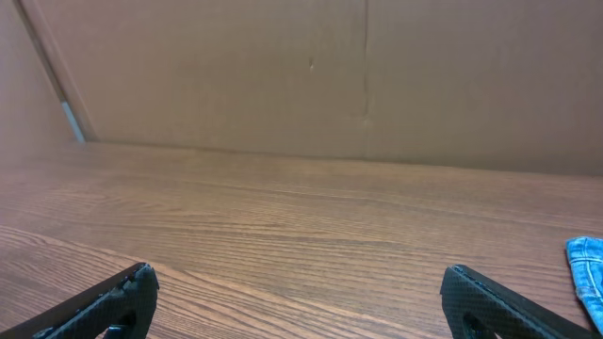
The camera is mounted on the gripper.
Prompt: Tell me the distance between the camera and pixel x=328, y=229.
Response: Around 17.1 inches.

Prompt: Tell me the distance between the camera and pixel x=277, y=313.
Response: Around 12.3 inches.

Prompt: Tell me the distance between the camera and pixel x=474, y=143.
Response: Around 21.5 inches.

Prompt: Tell me the distance between the camera and pixel x=312, y=246.
Response: Around 15.8 inches.

